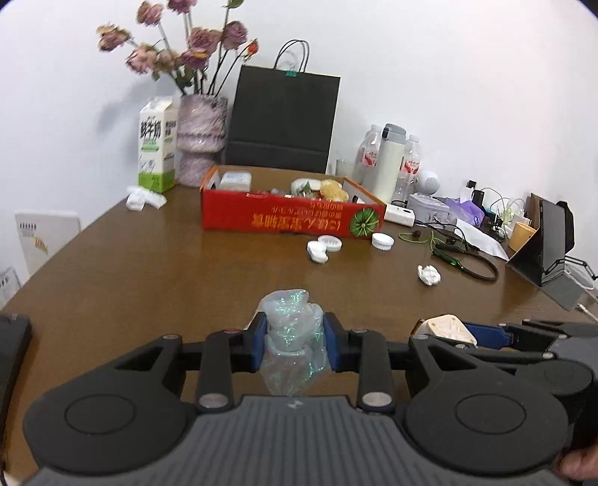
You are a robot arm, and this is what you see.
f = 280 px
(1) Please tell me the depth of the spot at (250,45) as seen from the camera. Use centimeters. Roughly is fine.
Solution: around 45 cm
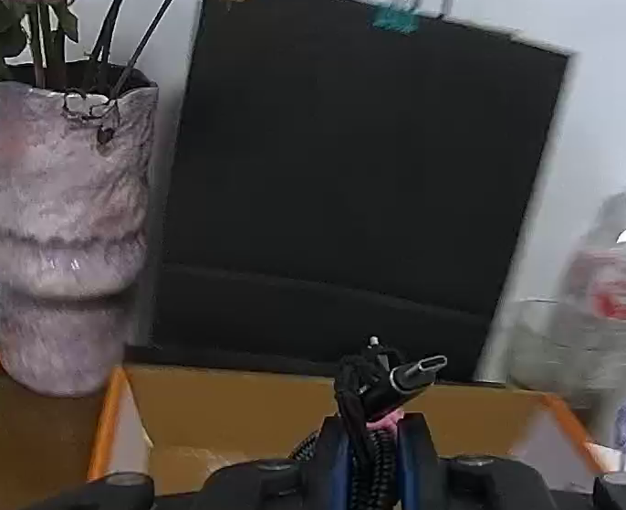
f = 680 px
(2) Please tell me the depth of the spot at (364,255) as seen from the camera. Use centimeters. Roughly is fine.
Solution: around 47 cm
